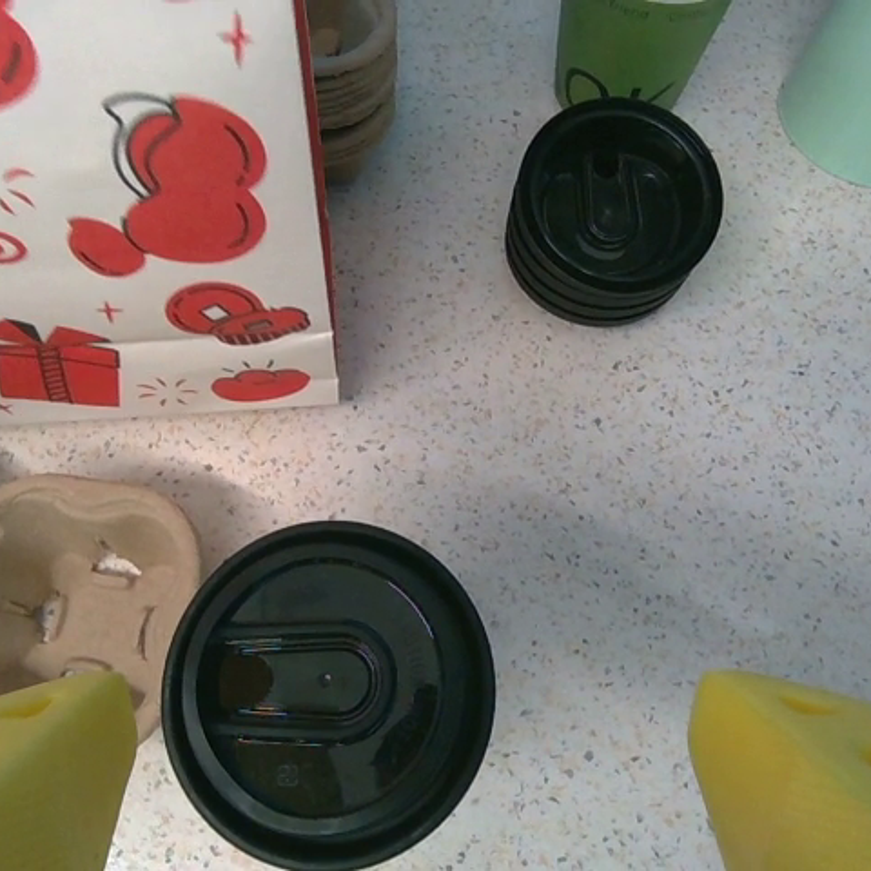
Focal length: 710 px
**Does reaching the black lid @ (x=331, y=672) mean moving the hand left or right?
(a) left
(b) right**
a

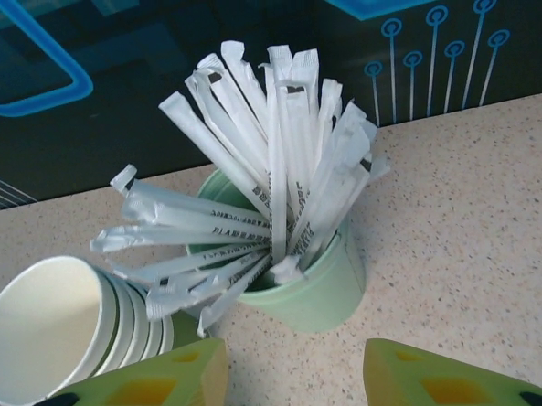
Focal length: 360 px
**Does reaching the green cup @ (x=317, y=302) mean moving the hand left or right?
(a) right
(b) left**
a

